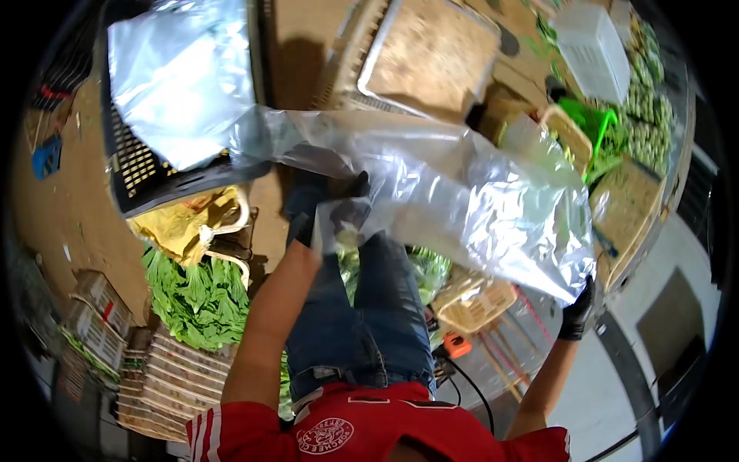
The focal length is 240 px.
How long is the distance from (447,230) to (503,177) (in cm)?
12.7

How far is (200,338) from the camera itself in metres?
0.80

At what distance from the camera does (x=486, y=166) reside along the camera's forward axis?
0.29 meters

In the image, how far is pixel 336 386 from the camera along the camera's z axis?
0.34m

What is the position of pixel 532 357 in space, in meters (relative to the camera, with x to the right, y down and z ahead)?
(1.606, 1.221, 1.635)

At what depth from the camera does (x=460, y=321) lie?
1.60 m

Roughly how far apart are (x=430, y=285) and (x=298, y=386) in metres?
0.97

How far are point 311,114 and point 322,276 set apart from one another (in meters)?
0.37

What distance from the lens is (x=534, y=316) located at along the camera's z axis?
171.6 centimetres

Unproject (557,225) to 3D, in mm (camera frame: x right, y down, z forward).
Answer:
(316, -9, 299)

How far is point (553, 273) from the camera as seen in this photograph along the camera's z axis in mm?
323

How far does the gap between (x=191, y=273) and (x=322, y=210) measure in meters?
0.68

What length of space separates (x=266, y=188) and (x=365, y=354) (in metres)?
0.90

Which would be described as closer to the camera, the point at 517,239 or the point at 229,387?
the point at 229,387

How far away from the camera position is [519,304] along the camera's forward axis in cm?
186.7

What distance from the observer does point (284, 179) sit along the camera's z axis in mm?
1072

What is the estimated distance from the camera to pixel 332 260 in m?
0.64

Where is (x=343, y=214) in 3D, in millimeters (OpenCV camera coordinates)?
(-34, -25, 349)

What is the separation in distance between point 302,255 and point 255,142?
197mm
